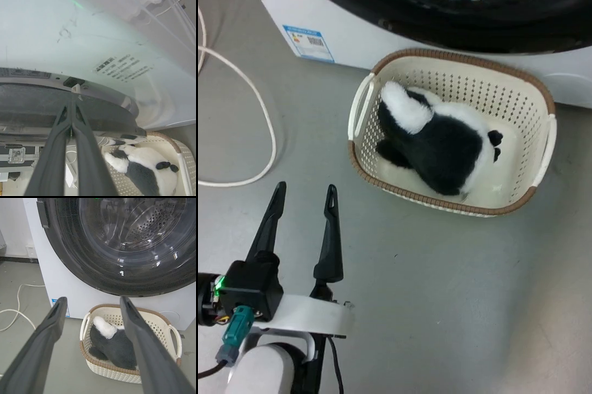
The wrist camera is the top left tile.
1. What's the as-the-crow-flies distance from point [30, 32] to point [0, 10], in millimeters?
18 mm
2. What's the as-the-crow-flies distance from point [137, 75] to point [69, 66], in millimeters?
60 mm
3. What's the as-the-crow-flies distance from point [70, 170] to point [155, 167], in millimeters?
641 mm
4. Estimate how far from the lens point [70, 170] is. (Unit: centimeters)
88.9 cm
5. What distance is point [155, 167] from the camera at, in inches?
17.2 in
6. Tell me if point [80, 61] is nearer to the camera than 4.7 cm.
no
